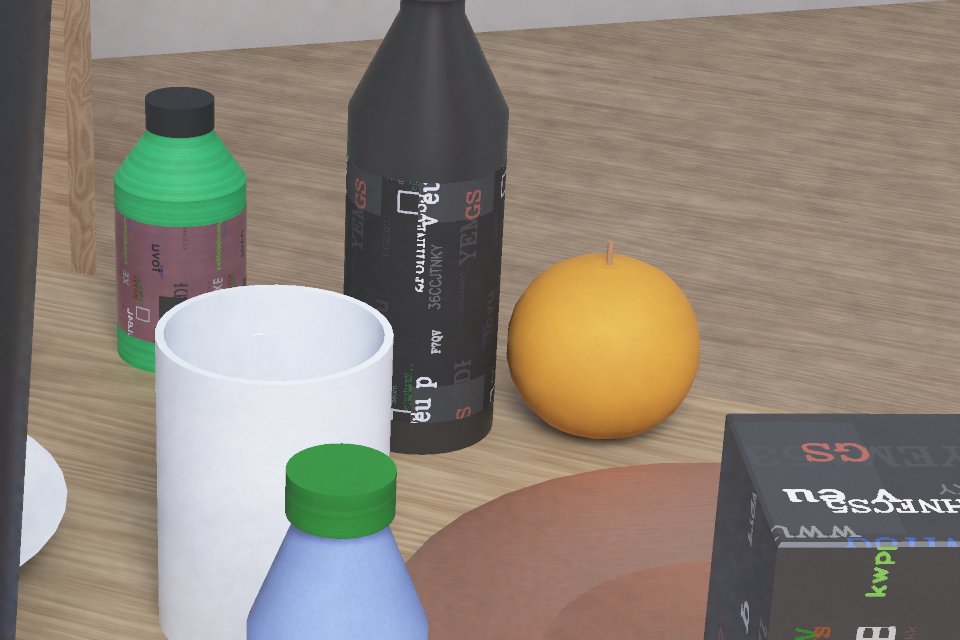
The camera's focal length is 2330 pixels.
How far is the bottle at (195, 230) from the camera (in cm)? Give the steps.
True span: about 5.7 cm
Edges: (115, 230), (246, 230)
Apparent span = 246 - 115 = 131 px
Depth = focal length * true span / apparent span = 2330 * 5.7 / 131 = 101.4 cm
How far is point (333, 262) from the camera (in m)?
3.162
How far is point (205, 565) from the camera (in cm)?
81.0
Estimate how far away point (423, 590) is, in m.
0.849
